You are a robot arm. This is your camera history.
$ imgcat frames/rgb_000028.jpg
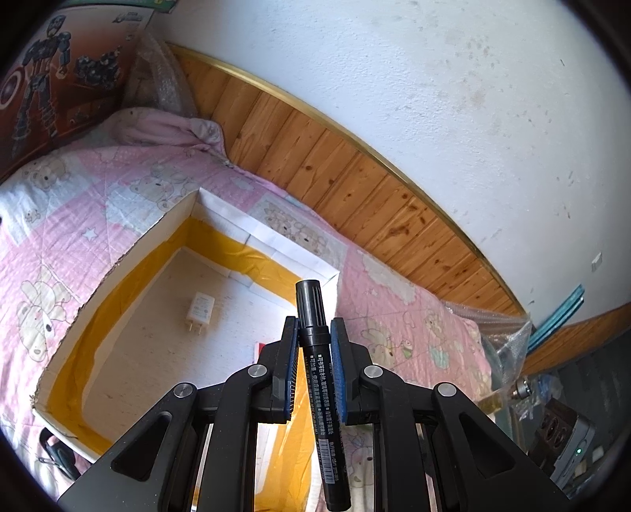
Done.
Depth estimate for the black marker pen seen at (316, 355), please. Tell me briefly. Around 10.7 centimetres.
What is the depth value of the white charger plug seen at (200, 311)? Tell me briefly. Close to 28.3 centimetres.
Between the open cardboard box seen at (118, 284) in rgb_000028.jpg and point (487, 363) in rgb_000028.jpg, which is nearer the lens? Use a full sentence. The open cardboard box seen at (118, 284) in rgb_000028.jpg is closest.
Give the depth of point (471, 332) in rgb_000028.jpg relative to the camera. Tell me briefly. I'd say 78.7 centimetres.
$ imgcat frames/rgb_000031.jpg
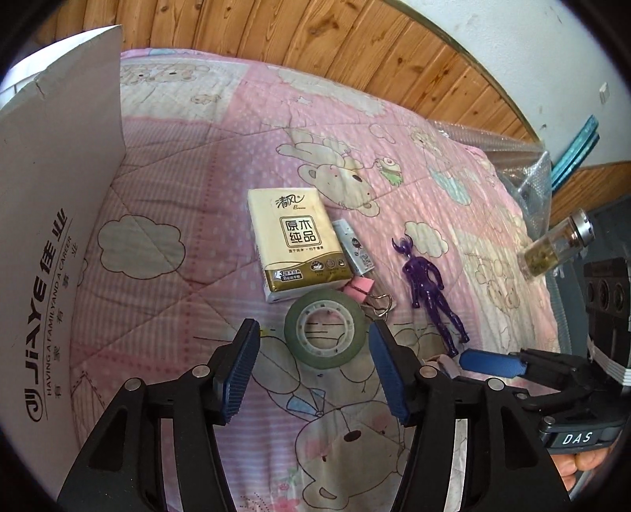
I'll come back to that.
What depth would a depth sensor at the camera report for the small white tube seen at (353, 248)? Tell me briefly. 18.2 centimetres or so.
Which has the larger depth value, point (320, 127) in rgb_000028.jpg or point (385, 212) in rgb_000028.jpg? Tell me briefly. The more distant is point (385, 212) in rgb_000028.jpg.
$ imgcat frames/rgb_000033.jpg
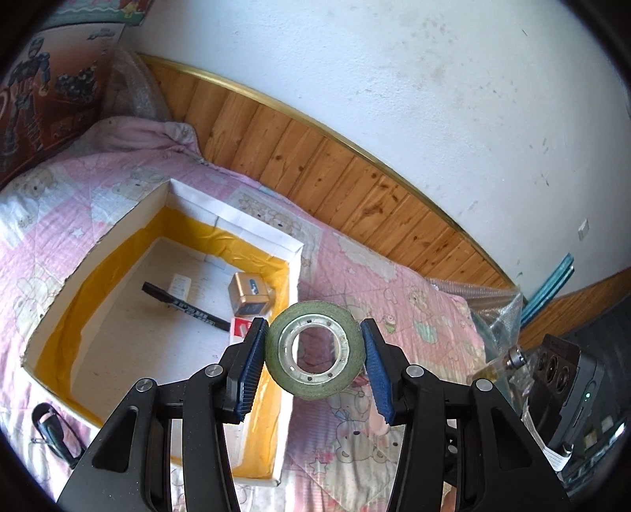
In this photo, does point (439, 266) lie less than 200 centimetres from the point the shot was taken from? yes
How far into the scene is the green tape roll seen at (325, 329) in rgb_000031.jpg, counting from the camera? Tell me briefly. Depth: 15.3 centimetres.
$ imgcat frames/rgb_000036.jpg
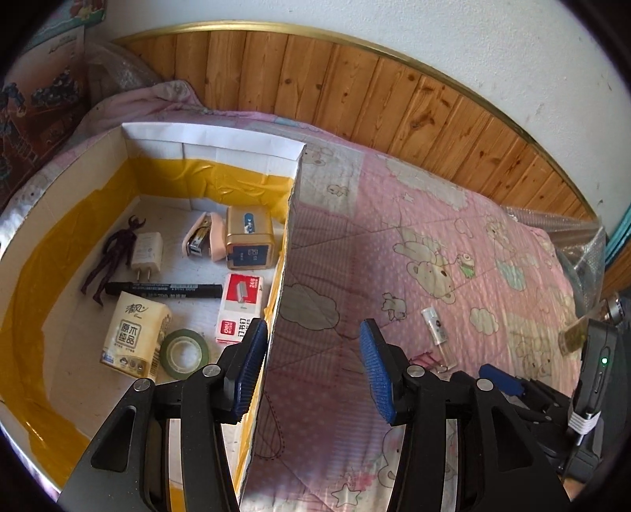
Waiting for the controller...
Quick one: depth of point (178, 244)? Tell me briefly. That's 25.1 centimetres.
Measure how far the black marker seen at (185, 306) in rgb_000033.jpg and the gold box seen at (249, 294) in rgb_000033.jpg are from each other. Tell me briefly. Best guess: 9.2 centimetres.
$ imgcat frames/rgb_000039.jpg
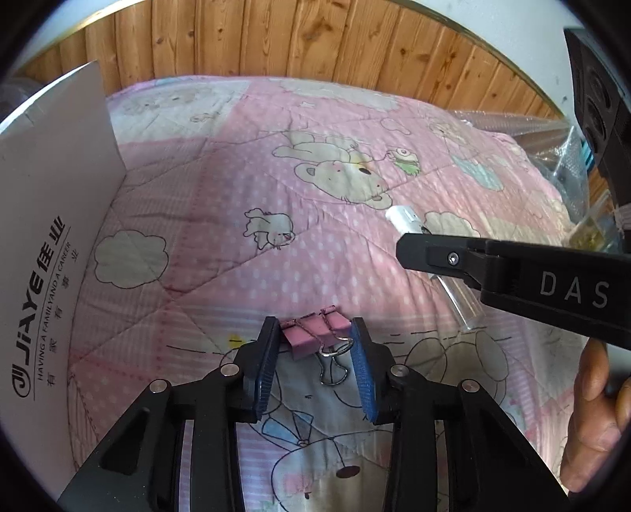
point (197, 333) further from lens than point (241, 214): no
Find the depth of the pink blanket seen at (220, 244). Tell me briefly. The depth is 14.8 centimetres.
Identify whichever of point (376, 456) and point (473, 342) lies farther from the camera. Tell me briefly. Point (473, 342), it's more distant.
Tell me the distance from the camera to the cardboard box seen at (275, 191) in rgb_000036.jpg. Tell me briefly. I'd say 24.4 centimetres.
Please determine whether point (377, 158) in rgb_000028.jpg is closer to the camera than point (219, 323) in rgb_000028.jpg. no
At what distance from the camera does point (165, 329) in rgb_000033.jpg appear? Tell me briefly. It's about 27.0 centimetres away.
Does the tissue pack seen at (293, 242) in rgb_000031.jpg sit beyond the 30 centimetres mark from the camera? no
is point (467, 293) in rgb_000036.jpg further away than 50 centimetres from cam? no
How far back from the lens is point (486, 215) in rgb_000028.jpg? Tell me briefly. Somewhere near 56.7 centimetres.
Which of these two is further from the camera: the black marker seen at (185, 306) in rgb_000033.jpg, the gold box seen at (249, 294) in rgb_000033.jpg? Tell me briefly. Probably the gold box.
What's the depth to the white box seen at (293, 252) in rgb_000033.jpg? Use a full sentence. The camera is 35.8 centimetres from the white box seen at (293, 252) in rgb_000033.jpg.
